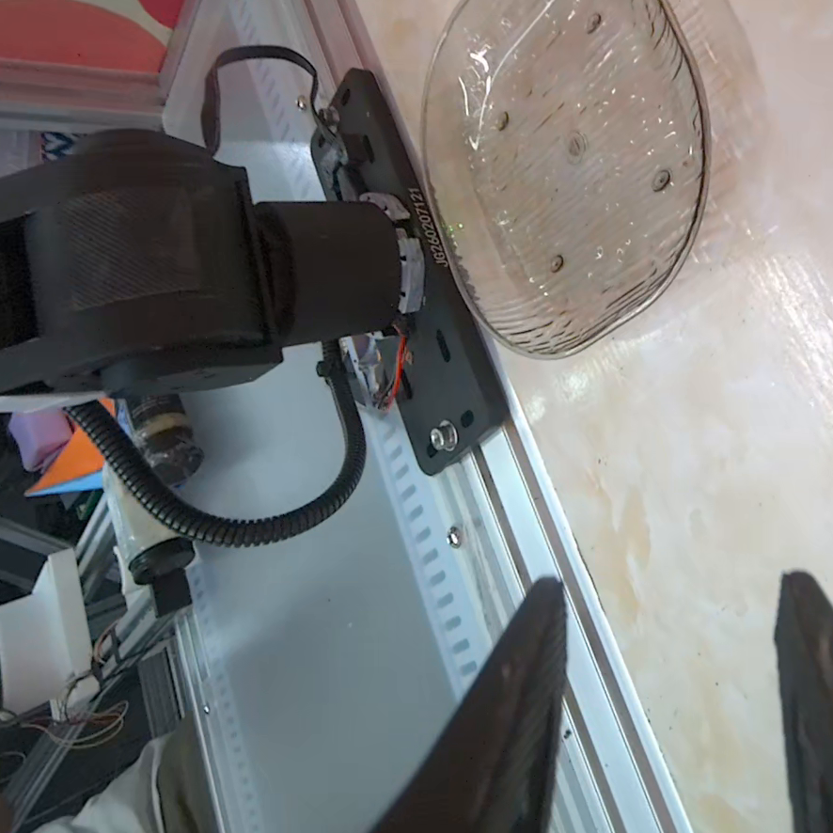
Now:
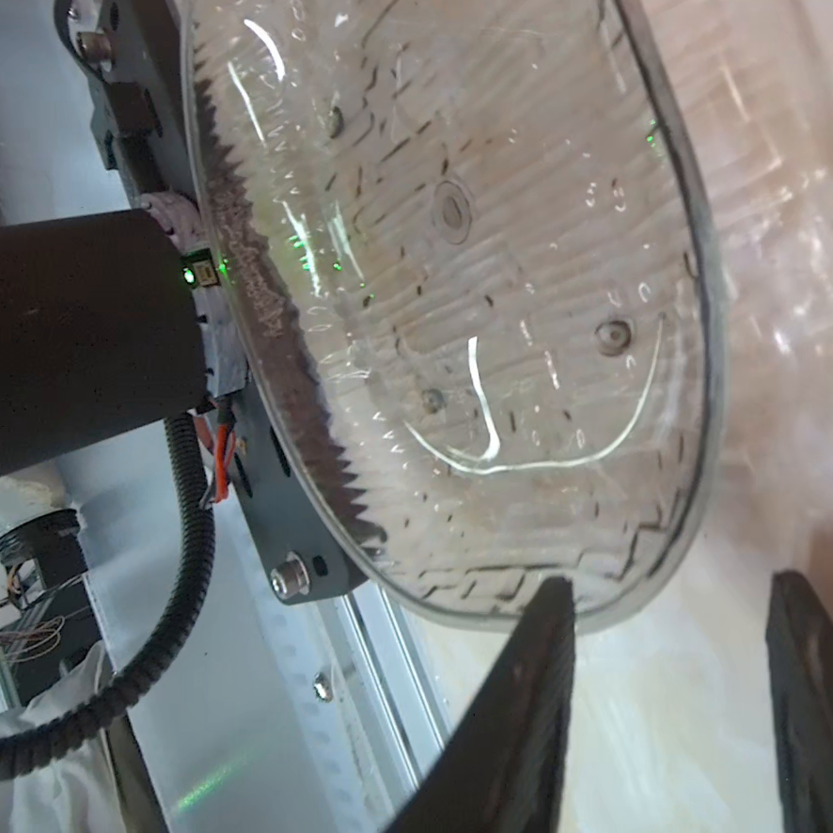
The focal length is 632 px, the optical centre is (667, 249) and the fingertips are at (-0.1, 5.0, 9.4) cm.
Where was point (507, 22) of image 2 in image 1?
[605, 46]
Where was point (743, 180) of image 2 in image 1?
[715, 87]
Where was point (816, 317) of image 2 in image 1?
[751, 139]
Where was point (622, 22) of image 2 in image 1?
[671, 29]
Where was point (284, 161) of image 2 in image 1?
[469, 150]
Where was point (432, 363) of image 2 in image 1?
[557, 241]
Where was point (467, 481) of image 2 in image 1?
[575, 307]
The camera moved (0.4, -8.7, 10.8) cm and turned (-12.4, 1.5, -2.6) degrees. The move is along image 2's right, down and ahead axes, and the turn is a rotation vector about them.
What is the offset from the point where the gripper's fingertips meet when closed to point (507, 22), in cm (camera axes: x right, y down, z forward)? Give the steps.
In image 1: (605, 46)
Lens distortion: small, but non-square pixels can throw off triangulation
Depth by eye: about 11.2 cm
Right of the camera: about -2.9 cm
Down from the camera: about -3.8 cm
Offset = (right, down, depth) - fingertips = (-2.9, -3.8, 11.2) - (-0.1, 5.0, 9.4) = (-2.8, -8.8, 1.8) cm
Between the fingers? no
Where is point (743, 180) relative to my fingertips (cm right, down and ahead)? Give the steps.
In image 1: (715, 87)
Lens distortion: small, but non-square pixels can throw off triangulation
Depth by eye: about 9.2 cm
Right of the camera = (x - centre x) * depth / focal length = (743 - 667) * 9.2 / 632 = 1.1 cm
Down from the camera = (y - centre y) * depth / focal length = (180 - 249) * 9.2 / 632 = -1.0 cm
Offset = (right, down, depth) - fingertips = (1.1, -1.0, 9.2) - (-0.1, 5.0, 9.4) = (1.2, -6.0, -0.2) cm
Between the fingers? no
